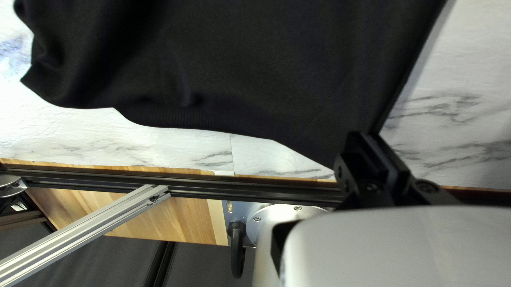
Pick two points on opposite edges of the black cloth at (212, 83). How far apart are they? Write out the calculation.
True size ≈ 30.0 cm
Opposite edges: (23, 83), (403, 83)
Apparent size = 403 - 23 = 380 px
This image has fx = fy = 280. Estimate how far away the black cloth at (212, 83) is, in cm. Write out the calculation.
Distance = focal length · true size / apparent size = 280 · 30.0 / 380 = 22.1 cm
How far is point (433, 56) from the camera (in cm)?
20.5
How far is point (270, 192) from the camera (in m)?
0.310
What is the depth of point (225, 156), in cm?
29.4
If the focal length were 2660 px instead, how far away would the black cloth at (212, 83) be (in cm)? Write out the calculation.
Distance = focal length · true size / apparent size = 2660 · 30.0 / 380 = 210.0 cm
